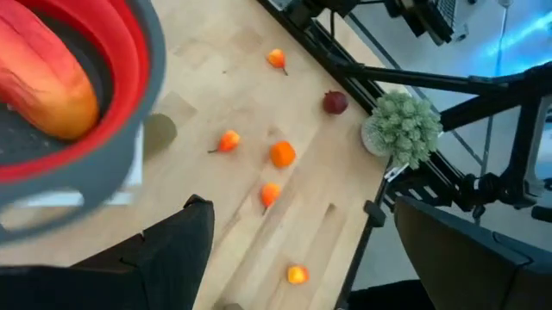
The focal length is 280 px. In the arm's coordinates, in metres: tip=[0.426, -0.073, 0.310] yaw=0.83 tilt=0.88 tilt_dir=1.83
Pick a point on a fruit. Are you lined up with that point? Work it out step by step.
Fruit: at (47, 90)
Spot straight below the gripper: (155, 244)
Error right in the picture ~ -0.112 m
Error up in the picture ~ 0.085 m
Picture right, in the arm's axes = (cos(yaw), sin(yaw)) = (cos(0.83), sin(0.83)) = (0.675, 0.738)
Picture up, in the arm's axes = (-sin(yaw), cos(yaw)) = (-0.738, 0.675)
Move = error right * picture right + error up * picture up = -0.112 * (0.675, 0.738) + 0.085 * (-0.738, 0.675) = (-0.138, -0.025) m
New position = tip + move = (0.426, -0.073) + (-0.138, -0.025) = (0.288, -0.098) m
Distance to move = sqrt((-0.138)**2 + (-0.025)**2) = 0.140 m
Lined up (within 0.02 m)? 0.140 >= 0.02, so no
